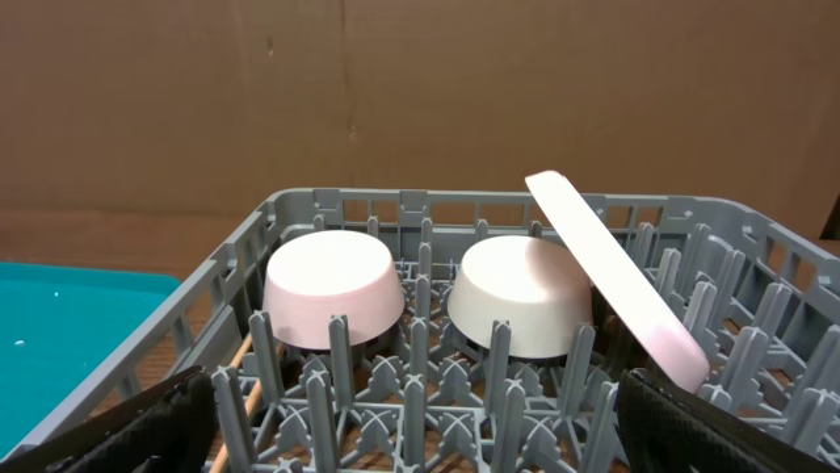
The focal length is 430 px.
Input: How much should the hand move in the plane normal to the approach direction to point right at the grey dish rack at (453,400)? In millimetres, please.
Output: right by 28 mm / down by 182 mm
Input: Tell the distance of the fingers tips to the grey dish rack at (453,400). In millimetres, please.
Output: 254 mm
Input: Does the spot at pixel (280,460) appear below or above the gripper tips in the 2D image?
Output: below
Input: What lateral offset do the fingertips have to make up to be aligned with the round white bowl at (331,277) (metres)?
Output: left by 0.065 m
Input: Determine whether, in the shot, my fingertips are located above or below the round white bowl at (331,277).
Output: below
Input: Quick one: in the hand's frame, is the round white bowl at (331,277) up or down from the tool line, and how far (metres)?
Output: down by 0.091 m
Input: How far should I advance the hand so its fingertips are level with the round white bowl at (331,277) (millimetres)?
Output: 206 mm
